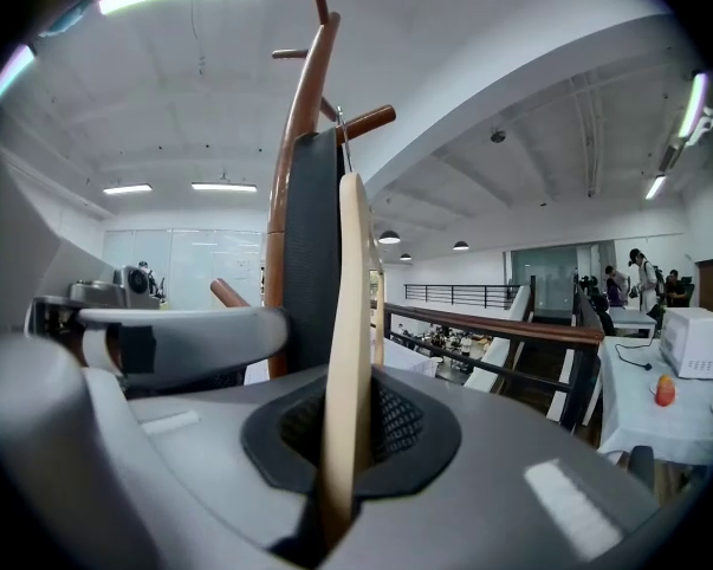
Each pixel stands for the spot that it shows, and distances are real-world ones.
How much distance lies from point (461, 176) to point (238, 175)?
16.227ft

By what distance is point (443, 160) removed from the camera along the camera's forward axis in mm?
2687

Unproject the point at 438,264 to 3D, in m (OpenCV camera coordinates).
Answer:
(3.168, -0.786, 6.495)

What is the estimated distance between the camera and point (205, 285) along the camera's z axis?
3.260 m

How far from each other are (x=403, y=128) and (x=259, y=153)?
10.006 feet

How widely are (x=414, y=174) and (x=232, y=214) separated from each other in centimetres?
420.6

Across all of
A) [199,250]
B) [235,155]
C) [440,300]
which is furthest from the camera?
[440,300]

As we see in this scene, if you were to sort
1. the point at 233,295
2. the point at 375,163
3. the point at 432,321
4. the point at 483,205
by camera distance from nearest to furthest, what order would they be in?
the point at 233,295
the point at 432,321
the point at 375,163
the point at 483,205

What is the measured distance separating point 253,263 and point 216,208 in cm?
160.1

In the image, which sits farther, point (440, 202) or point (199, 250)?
point (440, 202)

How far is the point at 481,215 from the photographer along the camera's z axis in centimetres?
445.7

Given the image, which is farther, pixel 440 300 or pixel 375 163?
pixel 440 300

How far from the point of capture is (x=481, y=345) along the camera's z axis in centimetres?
472.4

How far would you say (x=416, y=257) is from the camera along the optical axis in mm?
6627

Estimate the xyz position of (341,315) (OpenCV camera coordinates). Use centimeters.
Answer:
(-0.8, 1.6, 9.2)

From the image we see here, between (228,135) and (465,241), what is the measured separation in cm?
665.9

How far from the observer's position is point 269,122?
1993 millimetres

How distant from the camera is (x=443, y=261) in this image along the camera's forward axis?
6.333 meters

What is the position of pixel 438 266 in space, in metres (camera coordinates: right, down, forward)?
(3.184, -0.698, 6.536)

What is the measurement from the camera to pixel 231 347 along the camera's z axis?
0.070m

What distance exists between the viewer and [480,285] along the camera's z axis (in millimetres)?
5180

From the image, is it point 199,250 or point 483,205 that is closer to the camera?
point 199,250

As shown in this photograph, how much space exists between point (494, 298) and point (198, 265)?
8248mm
